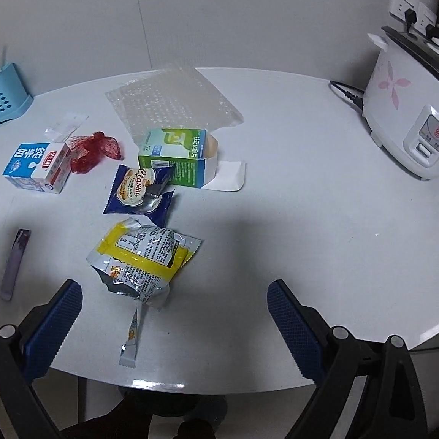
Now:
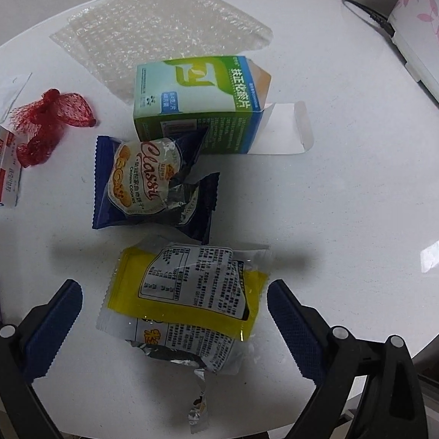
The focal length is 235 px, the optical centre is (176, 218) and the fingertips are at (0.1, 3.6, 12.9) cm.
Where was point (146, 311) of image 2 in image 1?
[116, 254]
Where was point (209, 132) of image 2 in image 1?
[176, 169]
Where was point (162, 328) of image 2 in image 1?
[122, 267]
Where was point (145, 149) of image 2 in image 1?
[140, 171]
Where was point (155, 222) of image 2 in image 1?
[137, 213]
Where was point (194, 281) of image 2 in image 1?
[146, 241]
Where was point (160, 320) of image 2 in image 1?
[123, 261]
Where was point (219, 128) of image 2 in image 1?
[181, 168]
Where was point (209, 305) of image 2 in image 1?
[152, 256]
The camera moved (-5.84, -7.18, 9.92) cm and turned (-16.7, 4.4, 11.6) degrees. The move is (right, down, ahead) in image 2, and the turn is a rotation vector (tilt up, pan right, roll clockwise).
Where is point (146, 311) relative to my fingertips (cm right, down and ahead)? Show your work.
Same point in image 1: (116, 254)
Lens distortion: small
Without the rotation = (116, 254) rotated by (16.7, -4.4, -11.6) degrees = (99, 199)
Shift in y = 199 - 311 = -112 px
Pixels from centre = 199 - 218 = -19 px
Depth = (focal length * move down - pixels from centre * move ahead) / shift = (235 * (-7.18) - (-19) * 9.92) / (-112) = (-1687.3 - (-188.48)) / (-112) = -1498.82 / (-112) = 13.4 cm
Right of the camera: about -1.8 cm
Down from the camera: about 5.7 cm
From the fingertips = (right, down, depth) - fingertips = (-1.8, 5.7, 13.4) - (0.1, 3.6, 12.9) = (-1.9, 2.1, 0.5) cm
Between the fingers? no
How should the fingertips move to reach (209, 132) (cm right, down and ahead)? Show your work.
Same point in image 1: (176, 169)
Lens distortion: small
Without the rotation = (176, 169) rotated by (16.7, -4.4, -11.6) degrees = (138, 94)
Shift in x = 138 - 209 = -71 px
Pixels from centre = 138 - 176 = -38 px
Depth = (focal length * move right - pixels from centre * move ahead) / shift = (235 * (-5.84) - (-38) * 9.92) / (-71) = (-1372.4 - (-376.96)) / (-71) = -995.44 / (-71) = 14.0 cm
Right of the camera: about 2.1 cm
Down from the camera: about -5.5 cm
From the fingertips = (right, down, depth) - fingertips = (2.1, -5.5, 14.0) - (0.1, 3.6, 12.9) = (2.0, -9.1, 1.1) cm
Between the fingers? no
